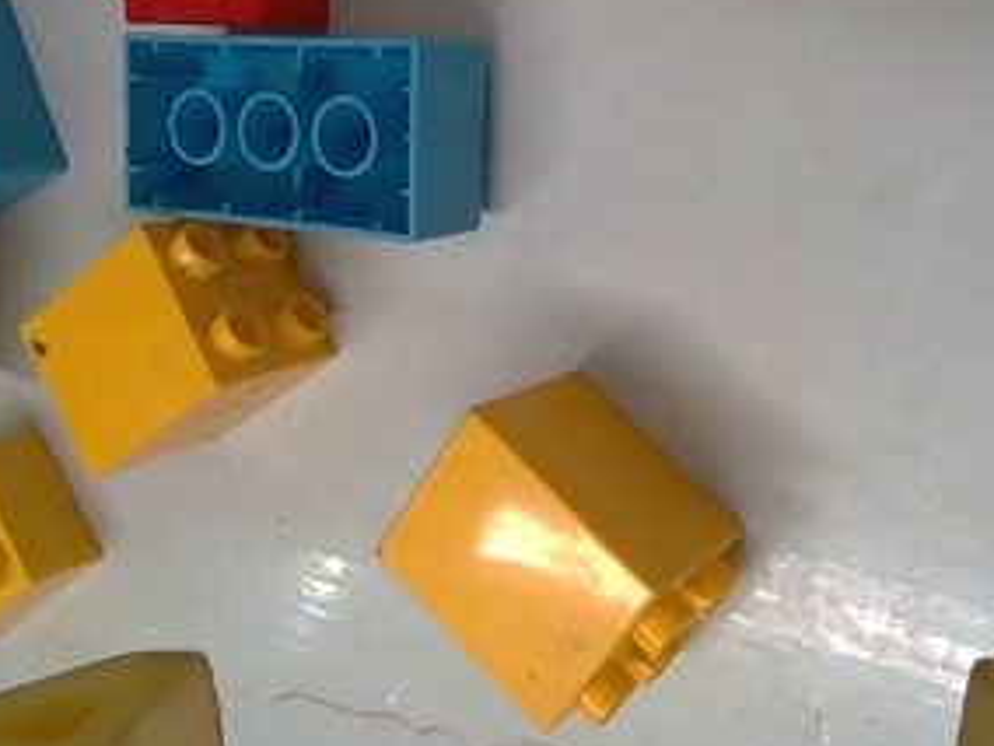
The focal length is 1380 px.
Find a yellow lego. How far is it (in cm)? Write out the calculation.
Position in the image: (561, 548)
Edges: (453, 438), (671, 656)
Apparent span = √((671 - 453)² + (656 - 438)²) = 308 px
Actual span ≈ 4.4 cm
Distance from the camera = focal length · actual span / apparent span = 1380 · 4.4 / 308 = 19.7 cm
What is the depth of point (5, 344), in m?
0.299
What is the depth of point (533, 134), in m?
0.228
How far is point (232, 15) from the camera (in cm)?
23.2
